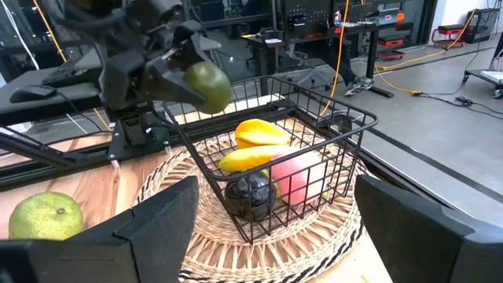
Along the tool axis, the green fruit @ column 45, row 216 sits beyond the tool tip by 6.7 inches.
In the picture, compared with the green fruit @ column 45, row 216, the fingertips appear higher.
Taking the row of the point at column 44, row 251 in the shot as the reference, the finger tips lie above it.
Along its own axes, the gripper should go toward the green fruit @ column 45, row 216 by 11.0 inches left and 5.8 inches down.
